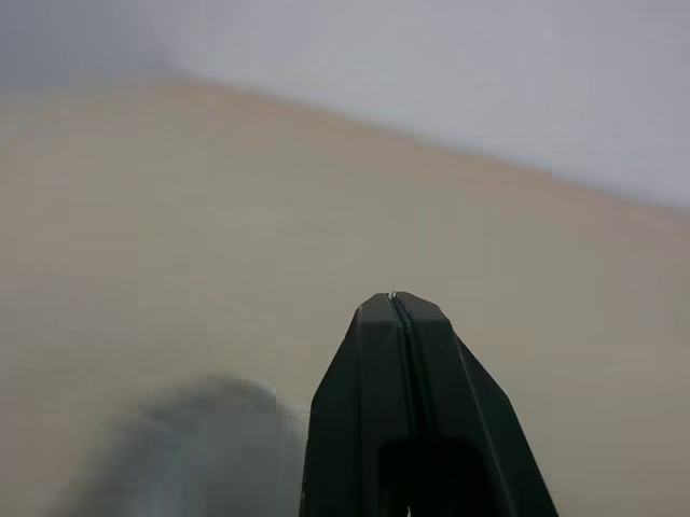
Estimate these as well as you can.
<question>Judging from the image, how far is the surface at column 361, row 410 from the surface at column 244, row 92?</question>
<answer>95.3 cm</answer>
<question>distance camera the surface at column 143, row 49</question>
<answer>87.3 cm</answer>
<question>Is the surface at column 460, row 349 farther from the camera than the surface at column 203, row 82? Write 1 for yes and 0 for no.</question>
<answer>0</answer>
<question>I want to know how far the surface at column 292, row 81 is from the camera.</question>
<answer>87.6 cm</answer>
